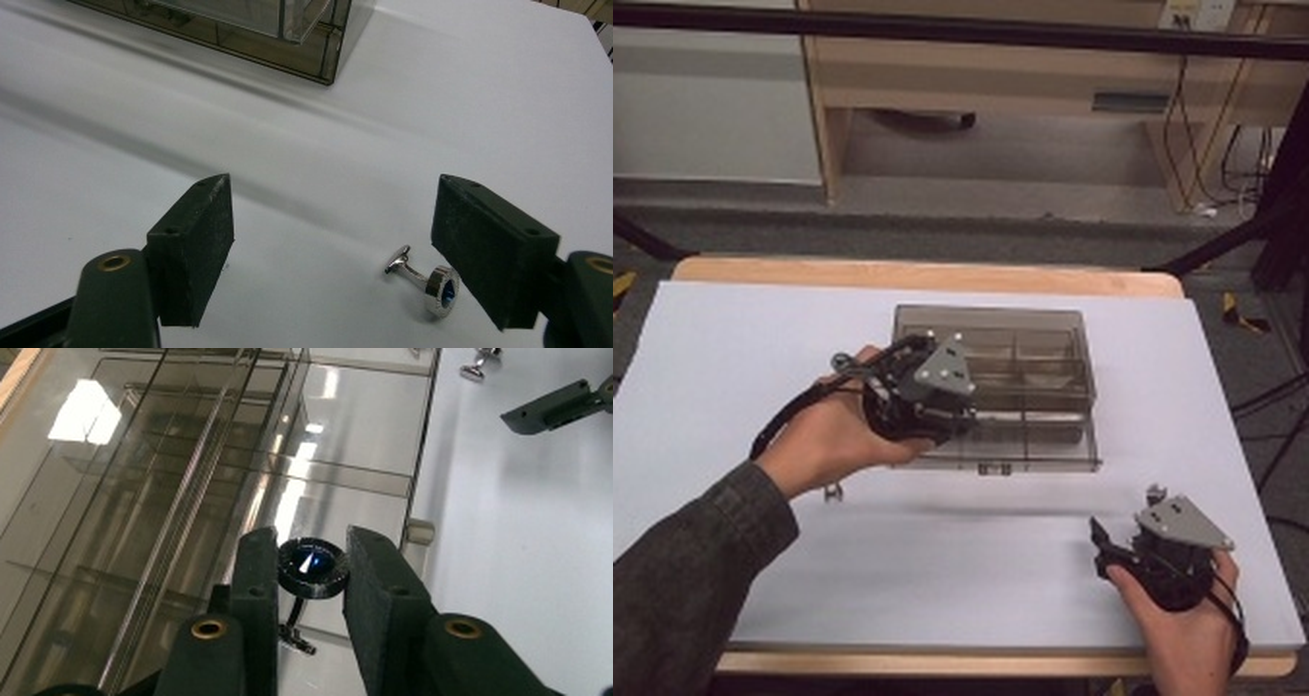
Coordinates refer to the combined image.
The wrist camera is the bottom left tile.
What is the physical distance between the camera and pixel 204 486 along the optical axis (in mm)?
170

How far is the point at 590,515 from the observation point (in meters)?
0.248

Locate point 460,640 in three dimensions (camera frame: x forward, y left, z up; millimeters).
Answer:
(68, -24, -19)

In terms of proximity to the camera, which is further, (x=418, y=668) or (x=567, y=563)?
(x=567, y=563)

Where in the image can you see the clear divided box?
(150, 501)

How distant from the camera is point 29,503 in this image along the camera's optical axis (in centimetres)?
23.3

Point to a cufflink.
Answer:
(313,569)

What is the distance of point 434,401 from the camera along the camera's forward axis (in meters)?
0.297

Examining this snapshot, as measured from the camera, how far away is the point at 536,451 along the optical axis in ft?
0.887

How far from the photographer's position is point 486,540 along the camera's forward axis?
250mm

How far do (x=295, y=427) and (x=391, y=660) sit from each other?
0.716ft

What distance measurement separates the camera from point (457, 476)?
0.270 metres

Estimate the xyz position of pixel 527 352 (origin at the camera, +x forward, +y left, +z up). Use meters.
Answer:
(0.304, -0.149, 0.115)

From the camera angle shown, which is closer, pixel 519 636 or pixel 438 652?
pixel 438 652

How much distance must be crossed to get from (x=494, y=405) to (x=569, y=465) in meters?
0.060

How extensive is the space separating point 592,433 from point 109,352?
30.5 centimetres

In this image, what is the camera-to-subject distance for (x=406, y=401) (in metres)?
0.300

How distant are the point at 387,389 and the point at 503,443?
8.6 cm

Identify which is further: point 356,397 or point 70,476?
point 356,397
